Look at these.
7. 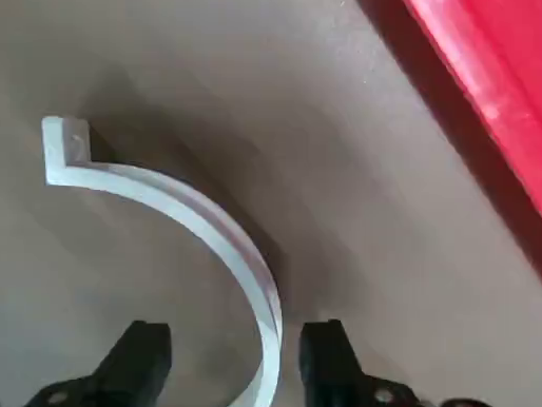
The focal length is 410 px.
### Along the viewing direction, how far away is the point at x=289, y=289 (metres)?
0.183 m or so.

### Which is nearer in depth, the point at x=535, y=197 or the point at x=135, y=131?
Going with the point at x=535, y=197.

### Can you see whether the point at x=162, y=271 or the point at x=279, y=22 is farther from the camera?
The point at x=162, y=271 is the more distant one.

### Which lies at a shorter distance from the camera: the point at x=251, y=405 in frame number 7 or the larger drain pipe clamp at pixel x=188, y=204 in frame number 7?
The nearer one is the larger drain pipe clamp at pixel x=188, y=204 in frame number 7.

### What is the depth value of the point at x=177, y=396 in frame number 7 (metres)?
The point at x=177, y=396 in frame number 7 sits about 0.206 m away.

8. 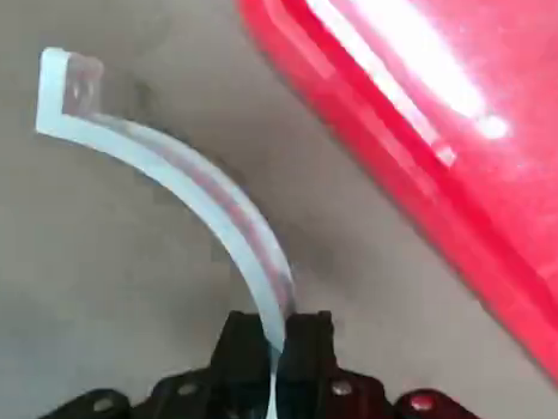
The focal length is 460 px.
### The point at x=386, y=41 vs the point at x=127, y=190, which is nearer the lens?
The point at x=386, y=41, by the look of it.

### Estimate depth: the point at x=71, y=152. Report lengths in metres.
About 0.217 m from the camera.

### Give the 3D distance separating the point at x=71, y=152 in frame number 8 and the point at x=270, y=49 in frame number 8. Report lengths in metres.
That's roughly 0.106 m.

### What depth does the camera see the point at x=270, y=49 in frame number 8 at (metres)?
Maybe 0.176 m.

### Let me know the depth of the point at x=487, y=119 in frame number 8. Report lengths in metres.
Roughly 0.191 m.

